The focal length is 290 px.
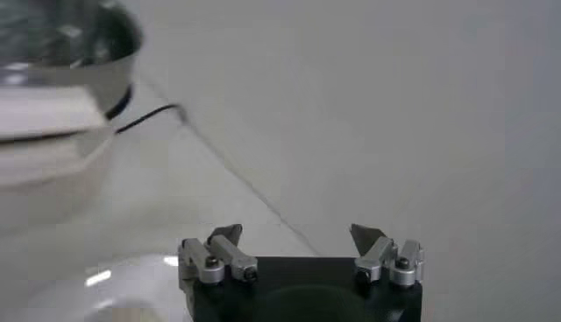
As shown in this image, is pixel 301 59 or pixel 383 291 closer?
pixel 383 291

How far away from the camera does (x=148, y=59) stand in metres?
0.567

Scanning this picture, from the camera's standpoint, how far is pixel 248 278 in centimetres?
14.3

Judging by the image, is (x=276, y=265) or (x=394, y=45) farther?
(x=394, y=45)

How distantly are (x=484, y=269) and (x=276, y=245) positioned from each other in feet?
0.950

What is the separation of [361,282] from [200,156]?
0.419 meters

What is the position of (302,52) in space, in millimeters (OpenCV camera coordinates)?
(32, -187, 485)

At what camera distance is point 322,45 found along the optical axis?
46.5cm

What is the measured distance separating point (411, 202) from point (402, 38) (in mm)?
227

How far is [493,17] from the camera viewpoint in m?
0.317

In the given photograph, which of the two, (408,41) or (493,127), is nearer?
(493,127)

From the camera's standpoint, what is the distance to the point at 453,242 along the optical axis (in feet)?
1.239

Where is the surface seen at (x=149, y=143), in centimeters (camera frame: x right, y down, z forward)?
(-22.1, -3.0, 47.1)

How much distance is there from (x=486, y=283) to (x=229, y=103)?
510 mm

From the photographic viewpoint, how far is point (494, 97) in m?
0.324

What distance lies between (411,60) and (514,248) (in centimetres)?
26.2

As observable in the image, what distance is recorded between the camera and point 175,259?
0.366 meters

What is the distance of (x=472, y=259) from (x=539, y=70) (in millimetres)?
232

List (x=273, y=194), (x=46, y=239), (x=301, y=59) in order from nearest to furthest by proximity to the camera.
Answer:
(x=46, y=239) < (x=301, y=59) < (x=273, y=194)

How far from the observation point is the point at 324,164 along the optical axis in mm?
496

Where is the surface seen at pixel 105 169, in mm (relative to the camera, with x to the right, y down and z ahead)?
(-251, 10, 402)

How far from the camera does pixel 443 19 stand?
34.7 cm

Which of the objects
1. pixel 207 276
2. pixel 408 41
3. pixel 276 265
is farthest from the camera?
pixel 408 41
